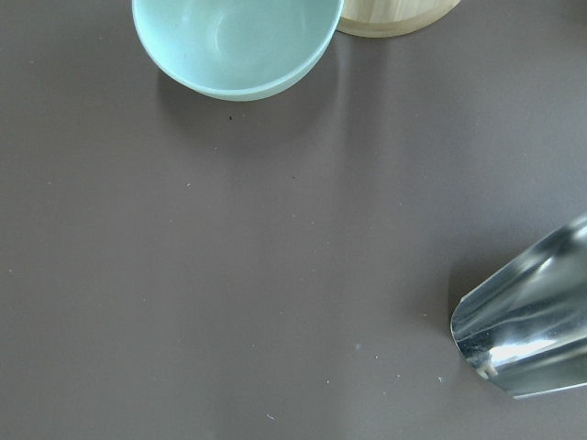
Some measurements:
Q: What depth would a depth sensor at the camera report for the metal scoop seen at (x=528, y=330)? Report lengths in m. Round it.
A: 0.27 m
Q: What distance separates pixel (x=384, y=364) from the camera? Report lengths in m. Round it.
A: 0.29 m
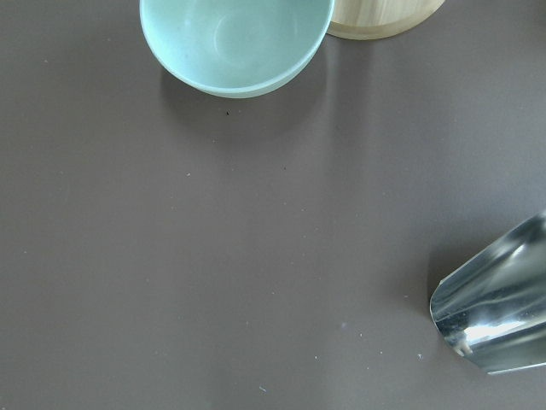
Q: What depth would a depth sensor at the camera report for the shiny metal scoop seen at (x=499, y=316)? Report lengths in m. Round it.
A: 0.27 m
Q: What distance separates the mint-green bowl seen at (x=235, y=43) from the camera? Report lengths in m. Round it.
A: 0.32 m
